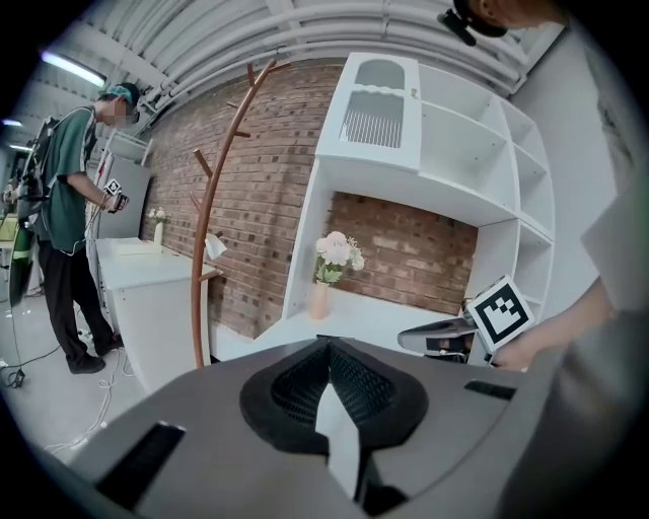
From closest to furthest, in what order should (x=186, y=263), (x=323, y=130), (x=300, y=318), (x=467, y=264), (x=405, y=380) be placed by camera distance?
(x=405, y=380) < (x=323, y=130) < (x=300, y=318) < (x=467, y=264) < (x=186, y=263)

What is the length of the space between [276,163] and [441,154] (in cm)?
80.3

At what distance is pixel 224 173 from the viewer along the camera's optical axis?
2.640 feet

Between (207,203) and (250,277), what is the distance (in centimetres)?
50.1

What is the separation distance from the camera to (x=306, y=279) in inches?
21.98

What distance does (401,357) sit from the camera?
0.241ft

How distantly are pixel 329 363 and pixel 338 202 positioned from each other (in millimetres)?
711

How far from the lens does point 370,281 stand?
2.317ft

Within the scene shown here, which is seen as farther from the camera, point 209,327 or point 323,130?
point 209,327

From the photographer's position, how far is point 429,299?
2.161 feet

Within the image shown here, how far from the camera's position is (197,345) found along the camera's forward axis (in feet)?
1.356

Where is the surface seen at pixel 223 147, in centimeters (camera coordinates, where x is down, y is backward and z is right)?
(-35.9, -36.1, -32.4)

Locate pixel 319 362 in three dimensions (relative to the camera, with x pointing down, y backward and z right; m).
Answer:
(0.066, -0.090, -0.005)

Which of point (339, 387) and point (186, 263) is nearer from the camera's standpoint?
point (339, 387)

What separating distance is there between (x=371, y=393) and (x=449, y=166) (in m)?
0.821

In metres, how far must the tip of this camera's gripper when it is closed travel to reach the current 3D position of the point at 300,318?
0.424

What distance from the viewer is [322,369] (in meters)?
0.094

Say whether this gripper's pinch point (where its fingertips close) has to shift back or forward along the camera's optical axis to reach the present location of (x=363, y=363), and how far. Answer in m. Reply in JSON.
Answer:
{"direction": "back", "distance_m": 0.040}

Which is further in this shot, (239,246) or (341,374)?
(239,246)

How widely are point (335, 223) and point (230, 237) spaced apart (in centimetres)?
61.5

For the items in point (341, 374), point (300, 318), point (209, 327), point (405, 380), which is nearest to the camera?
point (405, 380)

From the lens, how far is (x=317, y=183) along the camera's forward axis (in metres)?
0.446

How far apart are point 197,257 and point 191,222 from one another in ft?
2.616

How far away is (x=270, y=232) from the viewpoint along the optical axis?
30.25 inches

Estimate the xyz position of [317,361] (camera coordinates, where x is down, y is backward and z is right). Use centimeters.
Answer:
(6.4, -8.8, -0.6)

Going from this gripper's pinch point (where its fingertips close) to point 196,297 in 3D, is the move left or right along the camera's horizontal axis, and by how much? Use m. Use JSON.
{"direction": "left", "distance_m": 0.431}

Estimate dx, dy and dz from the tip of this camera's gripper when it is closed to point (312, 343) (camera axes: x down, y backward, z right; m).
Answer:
(0.002, 0.013, -0.018)
